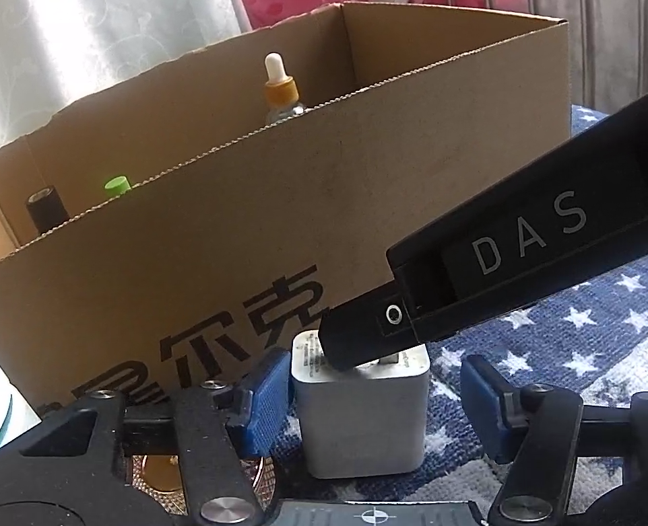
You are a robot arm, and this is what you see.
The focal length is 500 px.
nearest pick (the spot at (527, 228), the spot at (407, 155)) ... the spot at (527, 228)
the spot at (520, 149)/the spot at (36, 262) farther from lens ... the spot at (520, 149)
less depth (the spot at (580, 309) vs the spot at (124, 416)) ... the spot at (124, 416)
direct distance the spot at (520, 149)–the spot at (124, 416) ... 19.1 cm
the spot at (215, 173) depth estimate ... 14.8 cm
